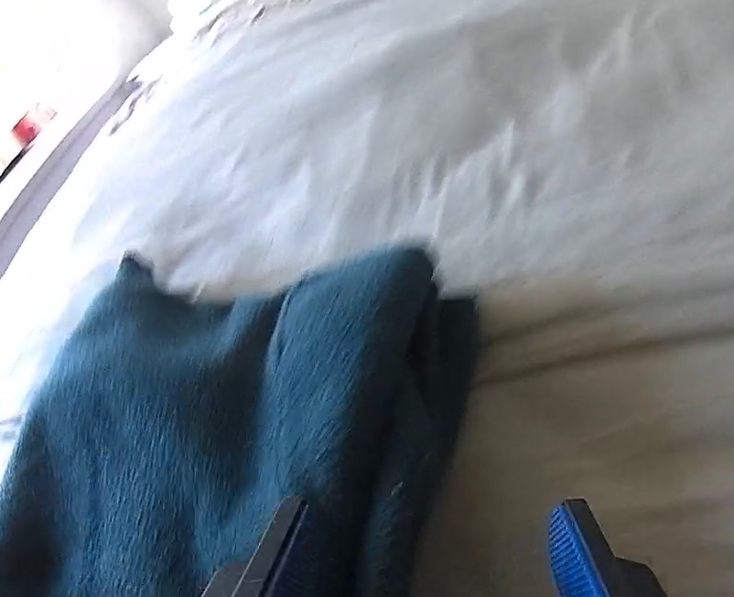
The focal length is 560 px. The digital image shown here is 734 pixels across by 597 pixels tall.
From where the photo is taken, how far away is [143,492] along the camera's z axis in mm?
187

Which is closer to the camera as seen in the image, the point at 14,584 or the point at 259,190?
the point at 14,584

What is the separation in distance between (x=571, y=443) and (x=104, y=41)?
229.1cm

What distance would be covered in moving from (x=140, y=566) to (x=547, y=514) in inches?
5.42

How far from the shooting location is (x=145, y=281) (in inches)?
12.57

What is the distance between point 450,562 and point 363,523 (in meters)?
0.04

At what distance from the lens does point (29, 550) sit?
188mm

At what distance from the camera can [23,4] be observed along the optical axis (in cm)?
167.9

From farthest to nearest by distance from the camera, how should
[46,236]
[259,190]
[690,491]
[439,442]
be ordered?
[46,236], [259,190], [439,442], [690,491]

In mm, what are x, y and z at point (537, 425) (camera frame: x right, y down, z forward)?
(57, 42, 182)

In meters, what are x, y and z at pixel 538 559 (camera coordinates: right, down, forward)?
(0.050, 0.078, 0.151)

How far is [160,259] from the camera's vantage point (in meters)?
0.41

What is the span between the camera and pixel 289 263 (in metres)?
0.33

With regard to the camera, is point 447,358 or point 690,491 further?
point 447,358

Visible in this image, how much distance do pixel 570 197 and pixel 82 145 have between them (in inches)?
72.92

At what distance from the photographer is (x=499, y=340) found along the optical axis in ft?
0.70

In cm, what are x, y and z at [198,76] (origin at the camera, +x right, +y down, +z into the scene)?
(-26.3, -34.3, 80.0)

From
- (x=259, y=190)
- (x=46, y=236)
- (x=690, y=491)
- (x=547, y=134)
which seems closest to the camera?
(x=690, y=491)

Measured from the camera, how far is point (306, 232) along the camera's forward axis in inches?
13.36

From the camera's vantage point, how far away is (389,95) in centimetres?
40.7

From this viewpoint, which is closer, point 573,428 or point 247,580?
point 247,580

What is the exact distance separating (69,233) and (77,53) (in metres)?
1.71

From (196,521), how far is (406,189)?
0.21 metres
